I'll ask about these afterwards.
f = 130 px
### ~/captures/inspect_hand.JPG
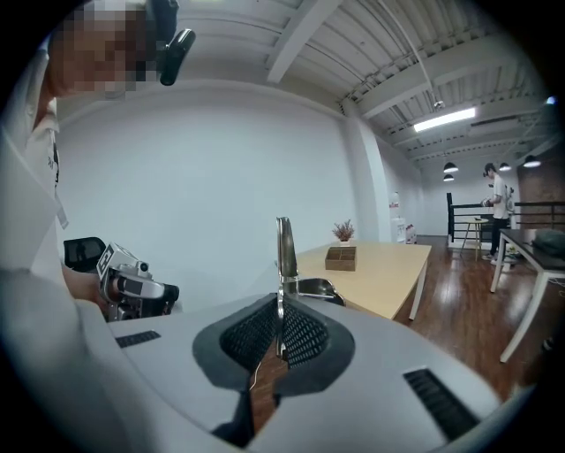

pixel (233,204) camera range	40.7 in
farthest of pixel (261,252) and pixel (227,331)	Pixel (261,252)
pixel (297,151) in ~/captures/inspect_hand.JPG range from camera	51.4 in
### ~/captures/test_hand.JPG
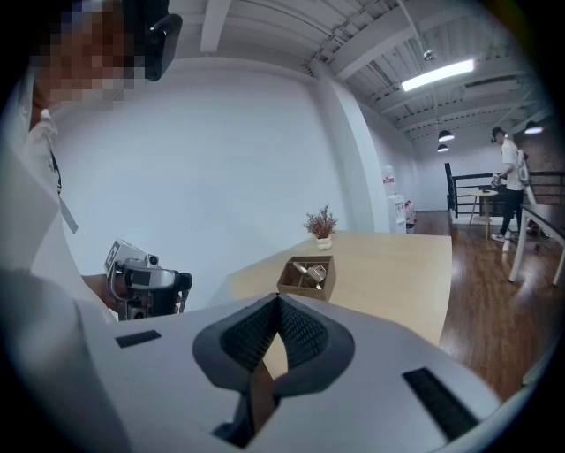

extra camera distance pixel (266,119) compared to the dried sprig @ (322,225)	6.2 in
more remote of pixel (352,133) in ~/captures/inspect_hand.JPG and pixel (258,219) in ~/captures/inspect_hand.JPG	Pixel (352,133) in ~/captures/inspect_hand.JPG
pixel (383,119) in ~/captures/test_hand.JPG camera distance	85.2 in
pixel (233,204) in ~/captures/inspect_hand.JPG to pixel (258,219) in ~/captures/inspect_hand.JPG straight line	9.6 in
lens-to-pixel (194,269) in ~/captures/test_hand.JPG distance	29.4 in
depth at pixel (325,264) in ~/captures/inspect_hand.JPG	32.3 in
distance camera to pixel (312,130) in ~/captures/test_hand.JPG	46.2 in
